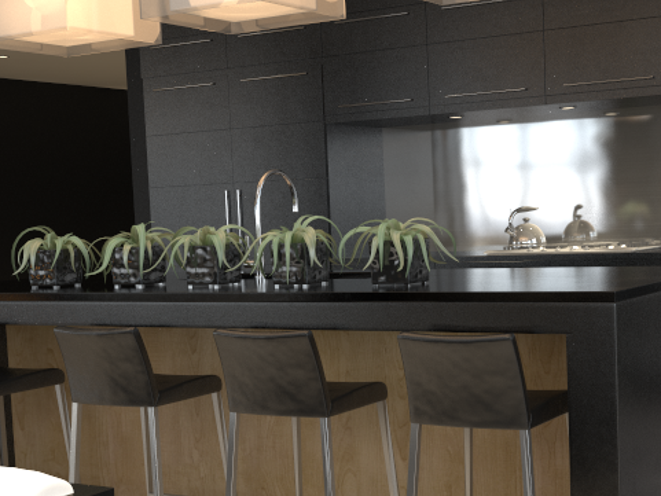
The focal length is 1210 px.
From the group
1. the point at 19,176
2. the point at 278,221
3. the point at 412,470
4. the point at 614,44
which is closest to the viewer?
the point at 412,470

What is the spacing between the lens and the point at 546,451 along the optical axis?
13.2 ft

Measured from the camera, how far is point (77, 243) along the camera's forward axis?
4.73m

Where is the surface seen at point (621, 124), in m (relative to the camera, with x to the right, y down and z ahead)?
(1.71, -0.72, 7.12)

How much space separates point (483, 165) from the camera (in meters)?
7.61

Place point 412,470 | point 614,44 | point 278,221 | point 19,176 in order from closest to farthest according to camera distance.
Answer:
point 412,470 → point 614,44 → point 278,221 → point 19,176

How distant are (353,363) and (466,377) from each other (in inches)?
40.7

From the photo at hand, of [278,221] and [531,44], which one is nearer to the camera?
[531,44]

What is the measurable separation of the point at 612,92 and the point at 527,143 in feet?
3.51

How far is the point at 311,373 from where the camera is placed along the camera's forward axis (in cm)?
372

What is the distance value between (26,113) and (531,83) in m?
6.84

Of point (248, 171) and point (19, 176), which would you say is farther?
point (19, 176)

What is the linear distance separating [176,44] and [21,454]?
3443 millimetres

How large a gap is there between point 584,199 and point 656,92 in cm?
110

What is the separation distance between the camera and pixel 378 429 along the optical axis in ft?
14.3

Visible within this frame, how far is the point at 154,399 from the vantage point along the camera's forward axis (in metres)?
4.12

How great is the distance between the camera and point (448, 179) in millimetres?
7748

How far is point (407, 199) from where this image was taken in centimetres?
792

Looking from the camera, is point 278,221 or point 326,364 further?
point 278,221

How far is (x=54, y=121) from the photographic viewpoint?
12.5 metres

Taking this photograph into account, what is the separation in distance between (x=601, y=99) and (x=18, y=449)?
346 cm

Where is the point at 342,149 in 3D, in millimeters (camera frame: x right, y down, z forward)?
(79, -610, 7580)

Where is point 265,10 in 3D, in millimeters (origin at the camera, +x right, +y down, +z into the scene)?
(-238, -881, 4586)
